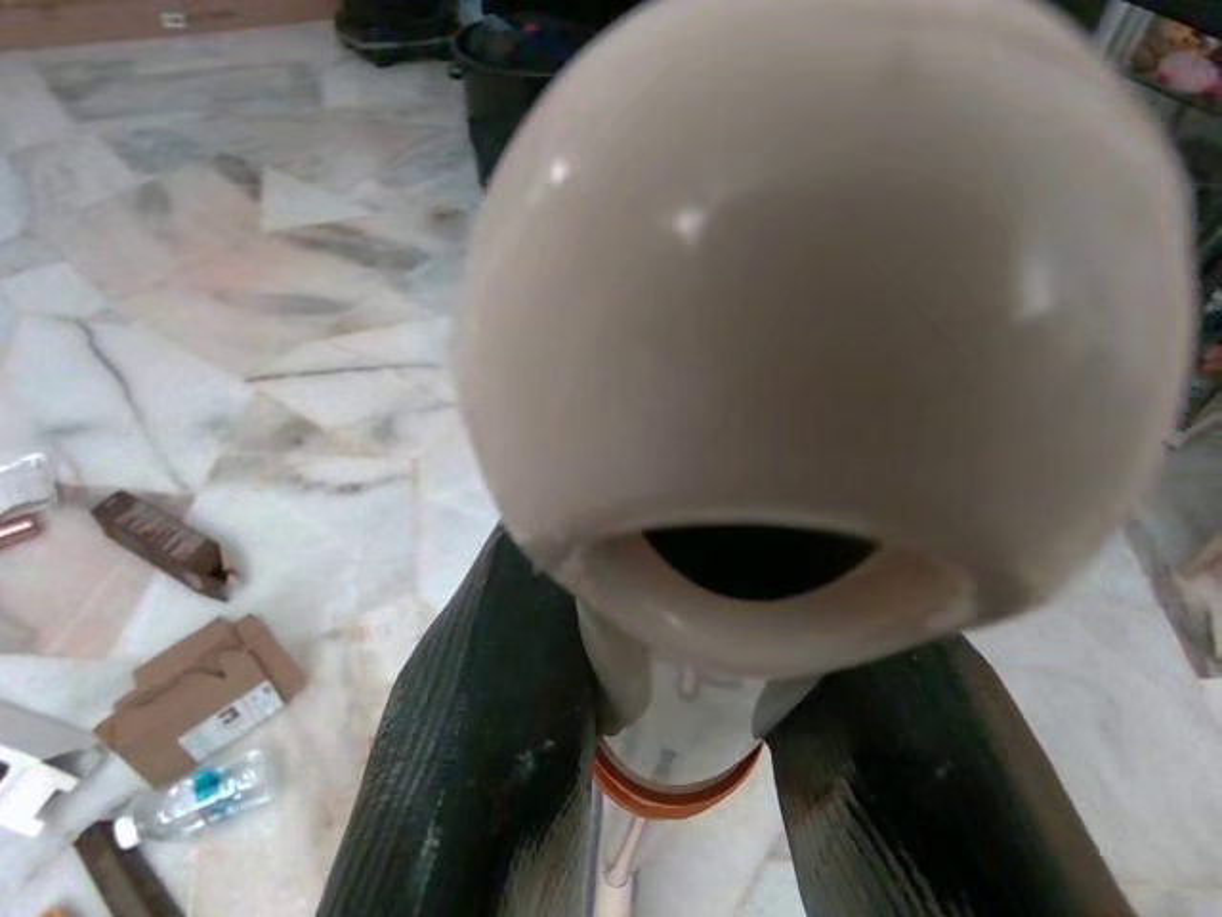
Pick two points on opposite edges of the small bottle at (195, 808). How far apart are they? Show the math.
Actual size: about 4.7 cm
Opposite edges: (184, 778), (202, 826)
Size in pixels = sqrt((202 - 184)^2 + (826 - 778)^2) = 51 px
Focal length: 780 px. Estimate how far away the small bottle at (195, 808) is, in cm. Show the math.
Depth = focal length * actual size / size in pixels = 780 * 4.7 / 51 = 71.9 cm
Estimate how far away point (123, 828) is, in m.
0.69
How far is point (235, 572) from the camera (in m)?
0.88
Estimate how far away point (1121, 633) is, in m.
0.92
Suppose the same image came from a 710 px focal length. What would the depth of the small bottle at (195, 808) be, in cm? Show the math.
Depth = focal length * actual size / size in pixels = 710 * 4.7 / 51 = 65.4 cm
